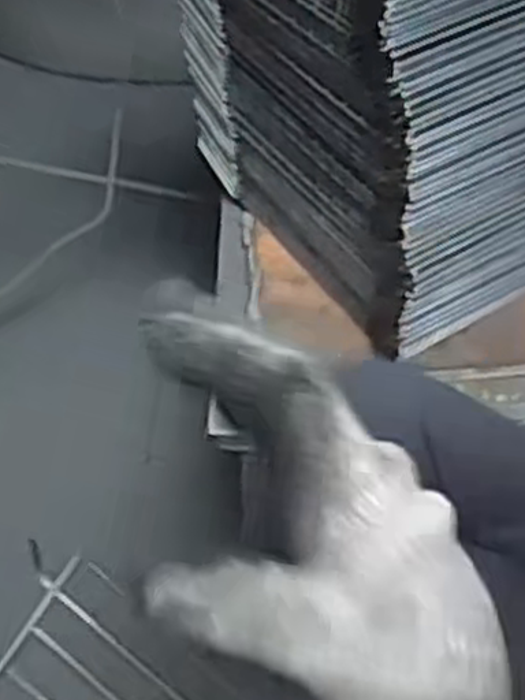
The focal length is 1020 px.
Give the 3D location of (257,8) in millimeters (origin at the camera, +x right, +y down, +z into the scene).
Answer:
(-4, -225, 660)

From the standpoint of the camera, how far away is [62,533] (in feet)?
4.353

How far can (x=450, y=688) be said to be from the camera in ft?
1.096

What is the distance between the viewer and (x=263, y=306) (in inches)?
29.82

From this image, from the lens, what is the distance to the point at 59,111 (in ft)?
5.902

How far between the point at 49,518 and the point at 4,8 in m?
0.980

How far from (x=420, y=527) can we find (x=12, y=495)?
1035mm

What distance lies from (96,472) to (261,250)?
0.650 metres

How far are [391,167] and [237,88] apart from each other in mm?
198

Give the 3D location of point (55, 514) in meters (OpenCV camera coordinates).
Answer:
(-0.254, 0.201, 1.332)

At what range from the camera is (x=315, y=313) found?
0.757m

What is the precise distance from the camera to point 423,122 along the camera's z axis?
0.589 metres

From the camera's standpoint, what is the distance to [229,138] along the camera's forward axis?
31.79 inches

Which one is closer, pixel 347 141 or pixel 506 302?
pixel 347 141

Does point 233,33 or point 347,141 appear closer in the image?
point 347,141

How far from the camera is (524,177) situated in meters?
0.671

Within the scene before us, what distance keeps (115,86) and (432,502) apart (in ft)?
4.893

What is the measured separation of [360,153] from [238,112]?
168mm

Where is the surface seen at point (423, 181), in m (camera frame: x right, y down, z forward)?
(0.099, -0.104, 0.619)

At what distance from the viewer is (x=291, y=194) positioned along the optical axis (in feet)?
2.485
